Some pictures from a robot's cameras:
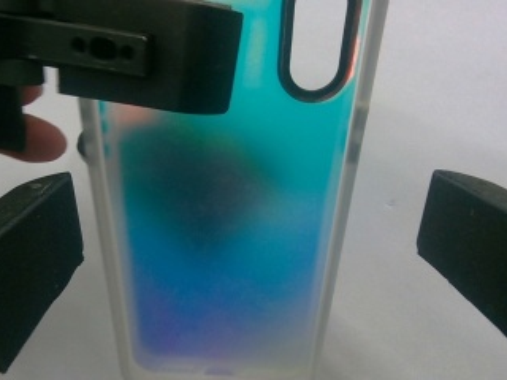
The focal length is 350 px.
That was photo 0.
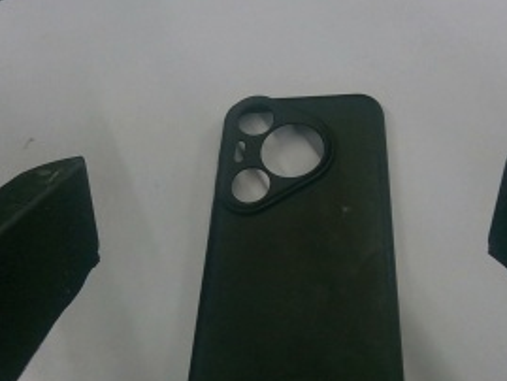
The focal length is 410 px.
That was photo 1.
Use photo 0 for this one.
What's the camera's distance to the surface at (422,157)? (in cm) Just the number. 21.3
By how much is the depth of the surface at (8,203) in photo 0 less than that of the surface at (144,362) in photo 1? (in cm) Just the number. 10.2
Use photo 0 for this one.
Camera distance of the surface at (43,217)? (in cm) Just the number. 6.9
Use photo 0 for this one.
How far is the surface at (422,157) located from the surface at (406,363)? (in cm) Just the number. 11.6
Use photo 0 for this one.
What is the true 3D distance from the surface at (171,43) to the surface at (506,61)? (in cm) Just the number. 25.8
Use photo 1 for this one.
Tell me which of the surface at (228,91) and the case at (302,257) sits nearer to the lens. case at (302,257)
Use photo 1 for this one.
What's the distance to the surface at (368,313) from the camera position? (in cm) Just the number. 15.0
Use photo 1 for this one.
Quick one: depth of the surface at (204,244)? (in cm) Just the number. 18.8
